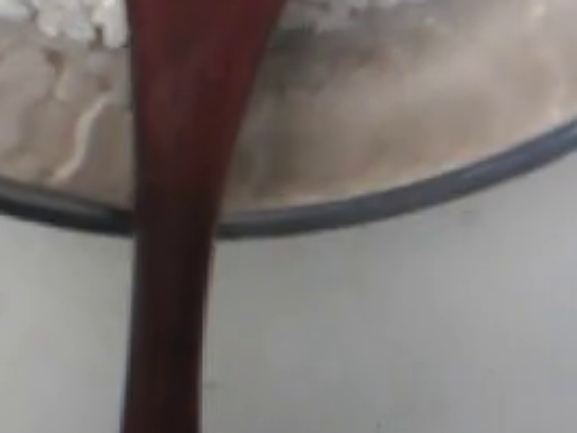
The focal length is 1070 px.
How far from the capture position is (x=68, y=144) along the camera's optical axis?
127 mm

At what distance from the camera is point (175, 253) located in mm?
95

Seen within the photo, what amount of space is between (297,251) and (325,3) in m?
0.09

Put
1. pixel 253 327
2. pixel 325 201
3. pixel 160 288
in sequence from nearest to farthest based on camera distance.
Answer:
pixel 160 288
pixel 325 201
pixel 253 327

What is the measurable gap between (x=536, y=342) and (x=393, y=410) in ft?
0.12

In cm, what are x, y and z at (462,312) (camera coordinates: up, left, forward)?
(-2.2, -3.8, 24.5)

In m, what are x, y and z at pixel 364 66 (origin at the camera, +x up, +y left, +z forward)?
(0.018, -0.009, 0.136)

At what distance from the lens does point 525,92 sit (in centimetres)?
12.6

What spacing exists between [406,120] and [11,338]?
0.11 m

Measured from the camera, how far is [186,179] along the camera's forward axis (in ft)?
0.31

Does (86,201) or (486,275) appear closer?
(86,201)

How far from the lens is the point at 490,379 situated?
0.27m

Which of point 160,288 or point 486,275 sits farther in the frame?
point 486,275

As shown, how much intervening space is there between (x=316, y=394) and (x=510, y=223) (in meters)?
0.06

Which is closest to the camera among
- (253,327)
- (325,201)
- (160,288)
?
(160,288)

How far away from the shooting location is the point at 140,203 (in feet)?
0.31

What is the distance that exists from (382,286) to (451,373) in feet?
0.13

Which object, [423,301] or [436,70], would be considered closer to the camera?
[436,70]

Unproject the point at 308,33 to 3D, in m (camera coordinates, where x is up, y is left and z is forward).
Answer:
(0.022, -0.002, 0.132)

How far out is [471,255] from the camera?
9.19 inches

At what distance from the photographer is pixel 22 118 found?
12.3cm

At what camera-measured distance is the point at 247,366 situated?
233mm

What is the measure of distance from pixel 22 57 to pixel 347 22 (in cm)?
3.9
